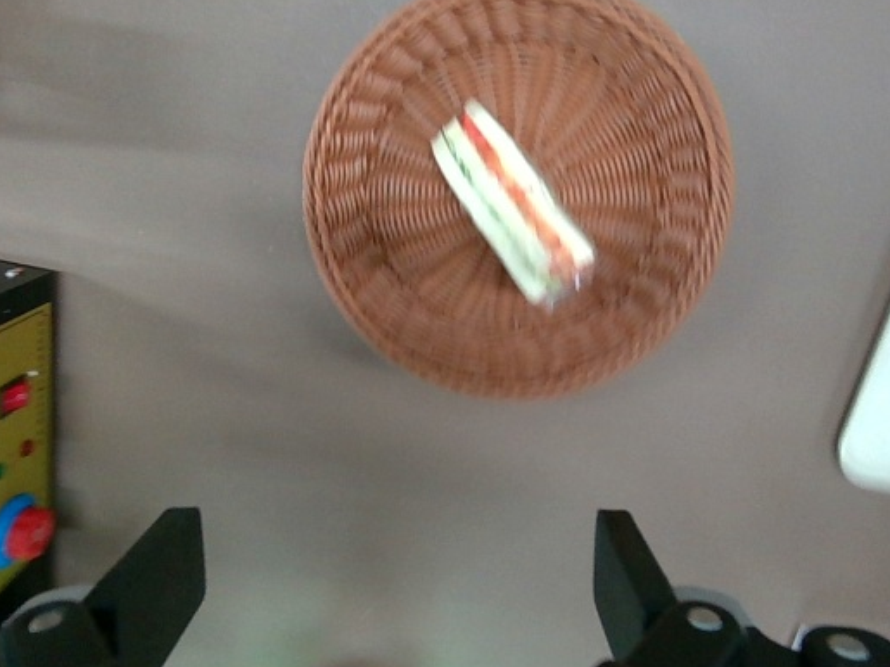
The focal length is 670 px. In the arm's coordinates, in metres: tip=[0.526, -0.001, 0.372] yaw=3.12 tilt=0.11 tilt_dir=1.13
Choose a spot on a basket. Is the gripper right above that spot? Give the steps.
Basket: at (415, 313)
Spot straight below the gripper: (455, 249)
Error right in the image ≈ -0.031 m
Error up in the image ≈ -0.049 m
Image right, in the arm's axes = (cos(yaw), sin(yaw)) = (cos(3.12), sin(3.12)) = (-1.000, 0.022)
Image up, in the arm's axes = (-sin(yaw), cos(yaw)) = (-0.022, -1.000)
Move = error right * image right + error up * image up = -0.031 * (-1.000, 0.022) + (-0.049) * (-0.022, -1.000) = (0.032, 0.048) m
Goal = tip + move = (0.526, -0.001) + (0.032, 0.048) = (0.558, 0.047) m
Length of the move = sqrt(0.032^2 + 0.048^2) = 0.058 m
Lined up (within 0.02 m)? 0.058 >= 0.02, so no
